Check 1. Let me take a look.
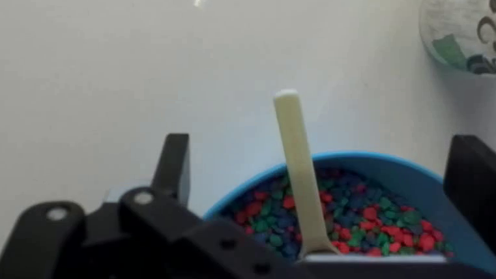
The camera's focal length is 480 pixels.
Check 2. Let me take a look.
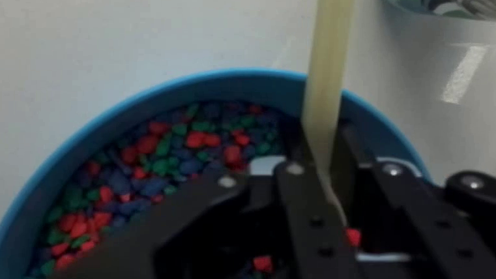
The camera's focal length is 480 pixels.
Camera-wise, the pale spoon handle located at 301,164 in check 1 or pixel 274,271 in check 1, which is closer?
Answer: Pixel 274,271 in check 1 is nearer.
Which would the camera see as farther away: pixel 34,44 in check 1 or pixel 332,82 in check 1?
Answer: Pixel 332,82 in check 1, by depth.
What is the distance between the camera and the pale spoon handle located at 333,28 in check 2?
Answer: 5.7 in.
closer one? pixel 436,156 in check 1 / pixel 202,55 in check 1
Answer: Looks like pixel 202,55 in check 1.
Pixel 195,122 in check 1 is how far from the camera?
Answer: The depth is 10.4 in.
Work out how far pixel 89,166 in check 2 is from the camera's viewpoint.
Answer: I'd say 6.6 in.
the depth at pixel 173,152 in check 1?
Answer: About 5.5 in.
